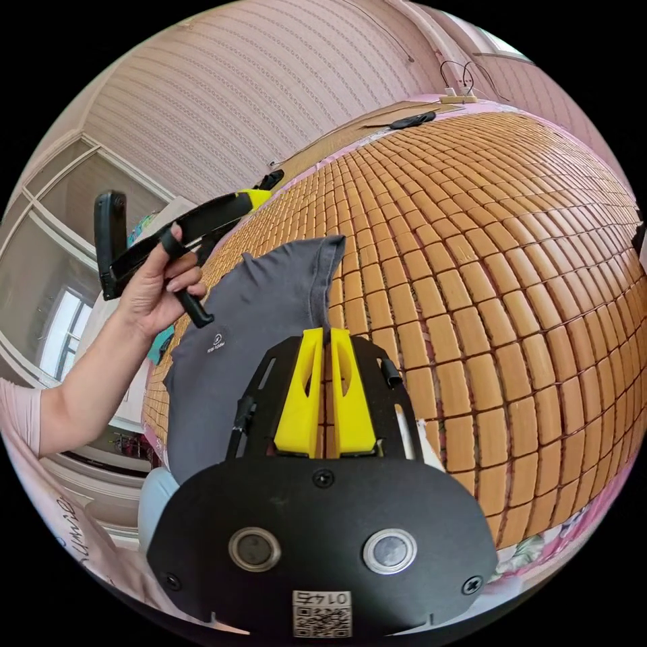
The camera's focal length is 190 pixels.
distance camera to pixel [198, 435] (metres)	0.241
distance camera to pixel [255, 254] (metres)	0.422
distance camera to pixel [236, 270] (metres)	0.410
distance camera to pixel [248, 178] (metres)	1.230
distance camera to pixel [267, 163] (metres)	1.138
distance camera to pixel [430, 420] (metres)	0.108
